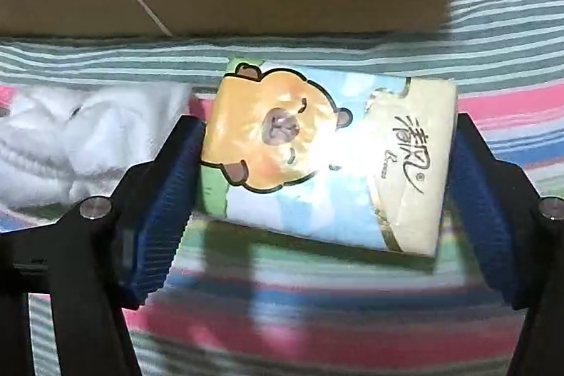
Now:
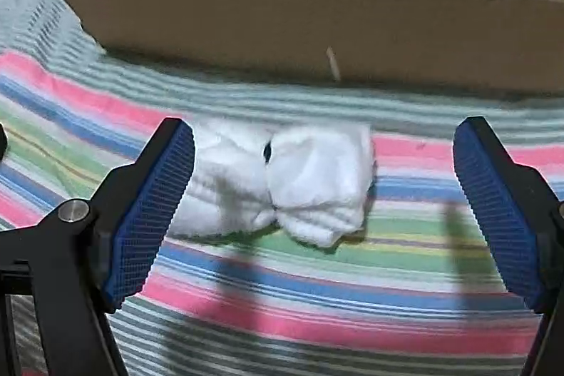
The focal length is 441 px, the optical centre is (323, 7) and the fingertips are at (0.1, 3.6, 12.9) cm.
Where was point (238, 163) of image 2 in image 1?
[37, 128]
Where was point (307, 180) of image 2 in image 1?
[97, 144]
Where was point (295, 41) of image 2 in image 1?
out of view
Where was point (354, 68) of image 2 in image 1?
[187, 22]
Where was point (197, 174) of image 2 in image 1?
[7, 140]
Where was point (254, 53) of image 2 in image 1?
[92, 16]
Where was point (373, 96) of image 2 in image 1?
[200, 52]
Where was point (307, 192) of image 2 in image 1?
[94, 157]
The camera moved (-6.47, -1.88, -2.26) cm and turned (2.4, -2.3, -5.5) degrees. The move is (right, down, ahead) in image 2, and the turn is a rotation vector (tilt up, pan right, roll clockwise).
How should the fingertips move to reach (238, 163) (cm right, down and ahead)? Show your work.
Match in image 1: (37, 128)
Lens distortion: too large to triangulate
Estimated depth ≈ 14.6 cm
Right of the camera ≈ -3.0 cm
Down from the camera ≈ 5.5 cm
From the fingertips = (right, down, depth) - fingertips = (-3.0, 5.5, 14.6) - (0.1, 3.6, 12.9) = (-3.1, 1.9, 1.7) cm
Between the fingers? no
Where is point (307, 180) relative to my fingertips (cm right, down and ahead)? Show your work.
Match in image 1: (97, 144)
Lens distortion: too large to triangulate
Estimated depth ≈ 14.4 cm
Right of the camera ≈ -0.6 cm
Down from the camera ≈ 6.0 cm
From the fingertips = (right, down, depth) - fingertips = (-0.6, 6.0, 14.4) - (0.1, 3.6, 12.9) = (-0.7, 2.4, 1.5) cm
Between the fingers? no
